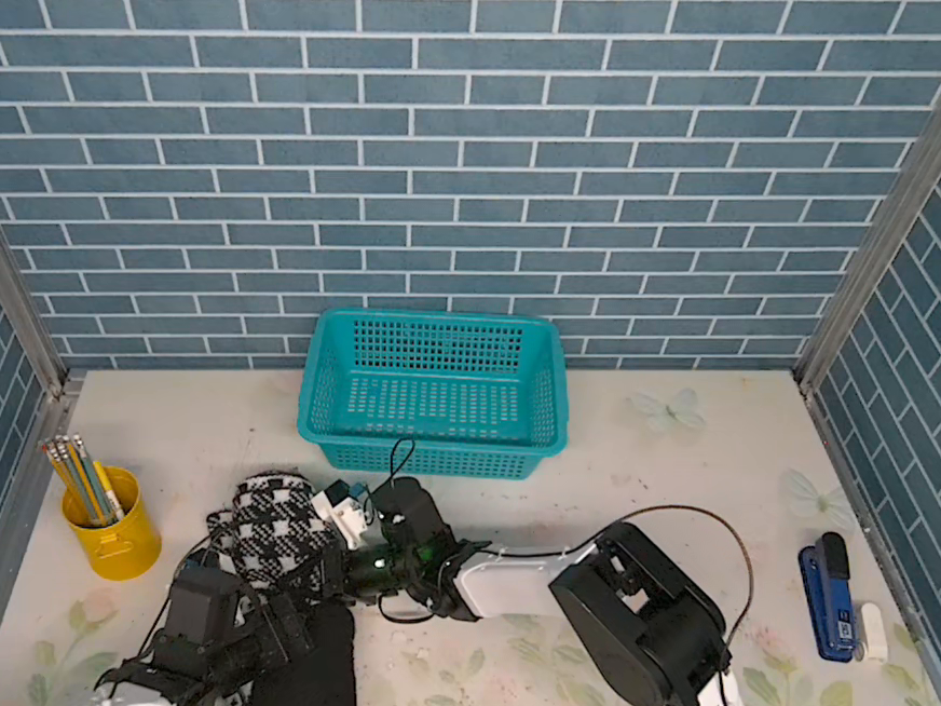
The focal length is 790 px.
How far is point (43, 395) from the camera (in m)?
1.264
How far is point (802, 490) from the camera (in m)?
1.102
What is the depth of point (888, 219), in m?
1.043
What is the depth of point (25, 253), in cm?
109.8
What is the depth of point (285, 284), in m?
1.142
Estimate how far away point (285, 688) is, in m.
0.830
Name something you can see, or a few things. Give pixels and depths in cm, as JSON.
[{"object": "small white eraser", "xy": [872, 618], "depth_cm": 93.7}]
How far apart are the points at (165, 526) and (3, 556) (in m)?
0.219
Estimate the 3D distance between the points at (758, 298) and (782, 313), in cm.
5.3
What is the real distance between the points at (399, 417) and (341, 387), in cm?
10.5
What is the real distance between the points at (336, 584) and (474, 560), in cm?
17.1
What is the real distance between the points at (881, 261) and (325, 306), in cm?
77.7
